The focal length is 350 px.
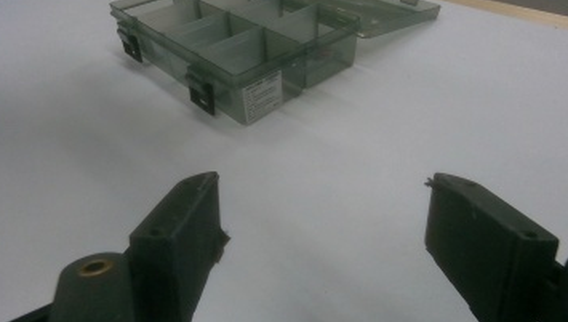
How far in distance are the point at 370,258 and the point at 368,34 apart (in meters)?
0.214

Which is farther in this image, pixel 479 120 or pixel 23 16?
pixel 23 16

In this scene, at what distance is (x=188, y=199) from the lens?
82 millimetres

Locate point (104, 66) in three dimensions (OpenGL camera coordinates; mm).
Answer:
(-167, 88, -330)

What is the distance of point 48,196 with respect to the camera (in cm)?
21.9

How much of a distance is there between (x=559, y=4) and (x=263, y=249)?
8.160 feet

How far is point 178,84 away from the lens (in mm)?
303

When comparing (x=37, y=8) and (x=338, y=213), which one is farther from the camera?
(x=37, y=8)

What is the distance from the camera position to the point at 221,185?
21.9cm

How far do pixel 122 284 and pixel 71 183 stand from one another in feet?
0.654

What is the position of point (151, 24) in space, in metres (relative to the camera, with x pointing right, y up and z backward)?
(-0.118, 0.121, -0.316)

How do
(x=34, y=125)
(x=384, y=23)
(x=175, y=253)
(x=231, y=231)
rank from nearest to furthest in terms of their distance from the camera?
(x=175, y=253)
(x=231, y=231)
(x=34, y=125)
(x=384, y=23)

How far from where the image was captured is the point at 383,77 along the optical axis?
0.976 ft

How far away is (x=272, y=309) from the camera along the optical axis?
162mm

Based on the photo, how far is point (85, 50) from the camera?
0.355 metres

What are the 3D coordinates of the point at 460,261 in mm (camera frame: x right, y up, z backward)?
(43, -25, -83)

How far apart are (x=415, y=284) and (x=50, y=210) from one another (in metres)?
0.212

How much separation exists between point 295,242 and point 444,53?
24.3cm

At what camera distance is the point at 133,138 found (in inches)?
10.06

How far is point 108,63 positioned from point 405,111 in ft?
0.898

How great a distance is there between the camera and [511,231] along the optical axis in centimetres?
6.7

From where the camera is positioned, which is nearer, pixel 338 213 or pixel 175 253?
pixel 175 253

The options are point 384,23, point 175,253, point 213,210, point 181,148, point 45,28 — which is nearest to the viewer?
point 175,253
